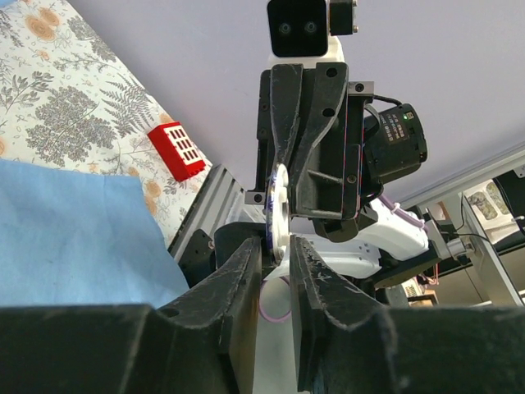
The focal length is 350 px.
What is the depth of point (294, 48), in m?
0.26
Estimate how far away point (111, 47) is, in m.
0.66
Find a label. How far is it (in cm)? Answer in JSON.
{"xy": [394, 133], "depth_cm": 29.9}
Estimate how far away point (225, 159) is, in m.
0.78
